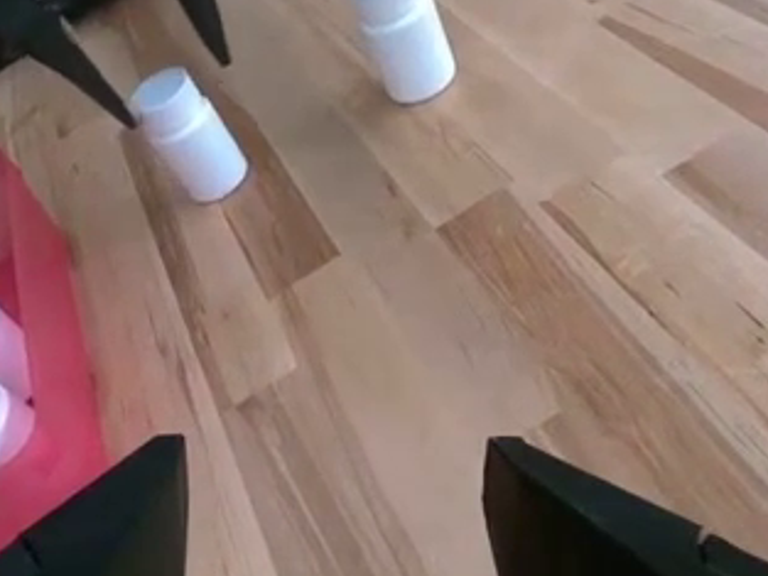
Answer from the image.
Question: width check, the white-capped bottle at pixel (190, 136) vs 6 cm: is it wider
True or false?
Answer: False.

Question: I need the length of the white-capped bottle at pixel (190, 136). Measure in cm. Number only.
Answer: 7.6

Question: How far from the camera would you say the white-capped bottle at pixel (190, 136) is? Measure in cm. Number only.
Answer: 43.9

